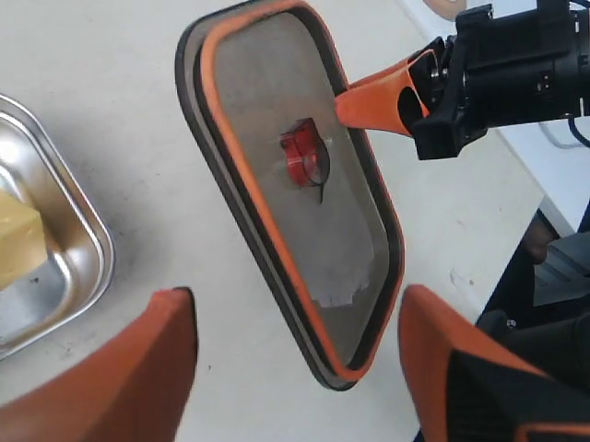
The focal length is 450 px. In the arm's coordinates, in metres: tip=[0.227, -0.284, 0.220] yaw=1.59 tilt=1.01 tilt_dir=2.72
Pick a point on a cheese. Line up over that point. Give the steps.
Cheese: pixel (19, 241)
Spot straight below the gripper: (90, 400)
Offset right in the image ≈ -0.063 m
Offset up in the image ≈ 0.077 m
Image right, in the arm's axes = (cos(yaw), sin(yaw)) = (cos(1.59), sin(1.59)) = (-0.019, 1.000)
Image up, in the arm's axes = (-sin(yaw), cos(yaw)) = (-1.000, -0.019)
Move = offset right · image right + offset up · image up = -0.063 · (-0.019, 1.000) + 0.077 · (-1.000, -0.019) = (-0.076, -0.064) m
Goal = tip + move = (0.227, -0.284) + (-0.076, -0.064) = (0.151, -0.348) m
Distance to move = √((-0.076)² + (-0.064)²) = 0.099 m
Lined up already (within 0.02 m)? 0.099 ≥ 0.02, so no
